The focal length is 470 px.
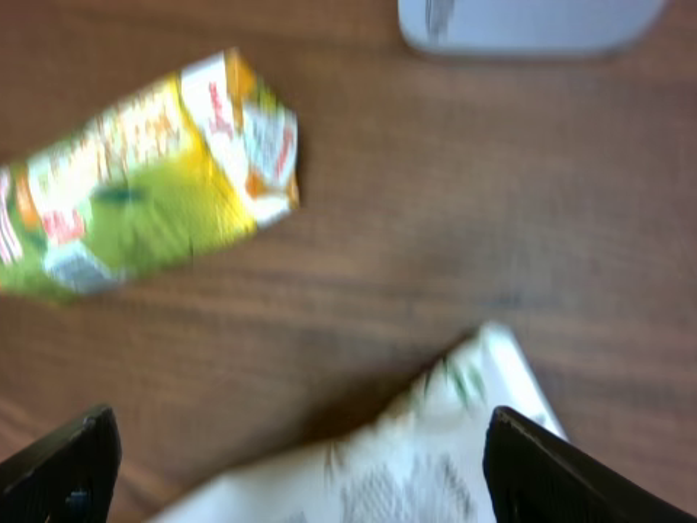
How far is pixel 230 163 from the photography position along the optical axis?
18.2cm

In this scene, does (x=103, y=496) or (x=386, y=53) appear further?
(x=386, y=53)

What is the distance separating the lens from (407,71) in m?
0.207

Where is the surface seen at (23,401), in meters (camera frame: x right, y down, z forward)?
(-0.156, 0.068, 0.211)

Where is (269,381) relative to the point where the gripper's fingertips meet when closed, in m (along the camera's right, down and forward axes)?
(-0.023, 0.016, 0.102)

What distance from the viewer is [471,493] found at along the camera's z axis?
167mm

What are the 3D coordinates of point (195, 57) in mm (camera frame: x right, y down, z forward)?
(-75, -100, 223)

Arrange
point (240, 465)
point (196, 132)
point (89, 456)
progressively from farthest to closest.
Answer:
point (240, 465) > point (196, 132) > point (89, 456)

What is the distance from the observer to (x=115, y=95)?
8.94 inches

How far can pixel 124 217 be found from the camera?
0.181 meters

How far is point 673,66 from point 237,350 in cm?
20.6

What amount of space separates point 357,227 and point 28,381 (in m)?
0.175

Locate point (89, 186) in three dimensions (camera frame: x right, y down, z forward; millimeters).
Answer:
(-103, -30, 177)

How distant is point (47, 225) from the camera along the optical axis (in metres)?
0.178

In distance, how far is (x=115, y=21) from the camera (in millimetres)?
233

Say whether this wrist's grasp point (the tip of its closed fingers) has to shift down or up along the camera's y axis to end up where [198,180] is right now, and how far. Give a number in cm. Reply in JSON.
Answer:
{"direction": "up", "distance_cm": 6.6}

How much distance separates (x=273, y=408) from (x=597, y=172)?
159 millimetres

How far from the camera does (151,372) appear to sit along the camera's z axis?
20.4 cm

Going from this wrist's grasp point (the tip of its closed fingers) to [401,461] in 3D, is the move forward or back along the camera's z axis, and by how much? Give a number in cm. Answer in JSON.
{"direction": "forward", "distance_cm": 7.7}

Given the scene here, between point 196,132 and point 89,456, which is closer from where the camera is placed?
point 89,456

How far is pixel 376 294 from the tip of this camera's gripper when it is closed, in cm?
10.6

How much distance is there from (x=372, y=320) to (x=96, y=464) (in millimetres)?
126

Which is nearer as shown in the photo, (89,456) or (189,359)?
(89,456)

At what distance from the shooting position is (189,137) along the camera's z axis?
17.3cm

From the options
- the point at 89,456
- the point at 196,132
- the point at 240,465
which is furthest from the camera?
the point at 240,465

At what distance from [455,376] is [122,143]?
15.5 centimetres
